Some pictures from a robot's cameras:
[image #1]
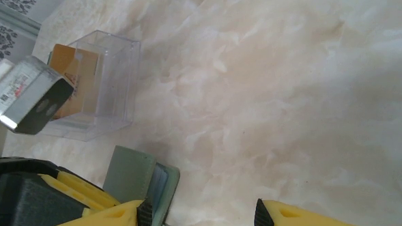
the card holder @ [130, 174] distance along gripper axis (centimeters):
10.4
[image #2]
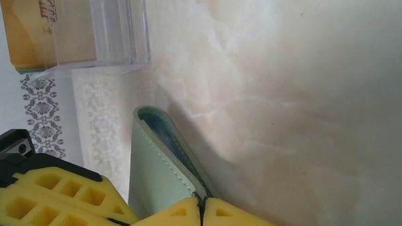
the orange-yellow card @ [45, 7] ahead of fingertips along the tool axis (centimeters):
11.2
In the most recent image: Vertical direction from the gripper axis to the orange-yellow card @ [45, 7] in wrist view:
up
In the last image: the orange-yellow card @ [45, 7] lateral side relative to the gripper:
left
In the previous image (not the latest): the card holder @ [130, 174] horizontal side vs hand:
left
